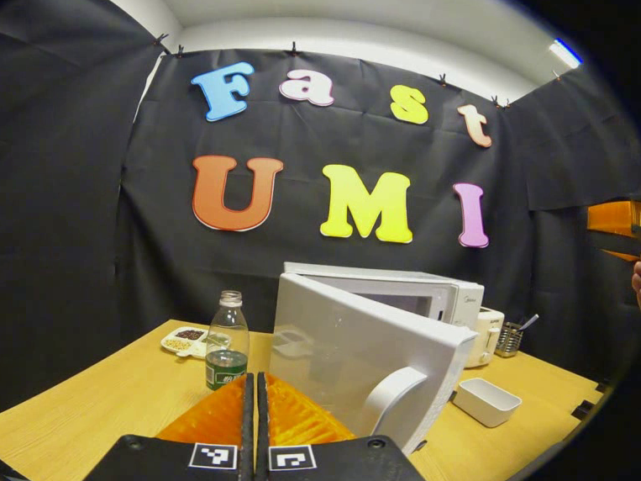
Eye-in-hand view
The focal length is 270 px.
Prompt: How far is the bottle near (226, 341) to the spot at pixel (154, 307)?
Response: around 66.0 centimetres

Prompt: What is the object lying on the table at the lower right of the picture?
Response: A white rectangular container

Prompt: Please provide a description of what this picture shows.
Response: A gripper faces a wooden table holding a white microwave with its door open, a clear bottle with a green label, a divided food tray and a white container, before a black backdrop bearing colourful letters that read "Fast UMI".

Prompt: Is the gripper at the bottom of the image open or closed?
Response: The gripper is closed.

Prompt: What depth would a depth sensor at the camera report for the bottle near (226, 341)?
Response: around 29.1 centimetres

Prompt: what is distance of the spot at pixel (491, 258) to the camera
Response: around 93.3 centimetres

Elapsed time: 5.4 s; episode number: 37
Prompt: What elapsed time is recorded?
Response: The recorded elapsed time is 5.4 s.

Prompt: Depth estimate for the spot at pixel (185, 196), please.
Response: around 81.0 centimetres

